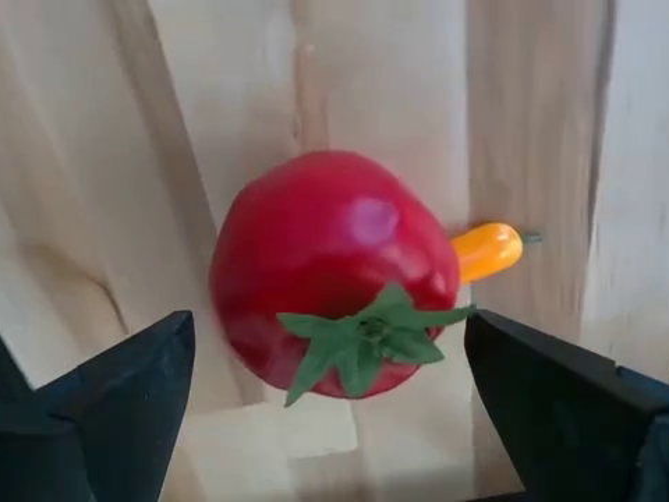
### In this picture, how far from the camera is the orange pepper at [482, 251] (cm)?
15.4 cm.

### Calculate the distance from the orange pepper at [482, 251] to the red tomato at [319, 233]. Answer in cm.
7.9 cm.

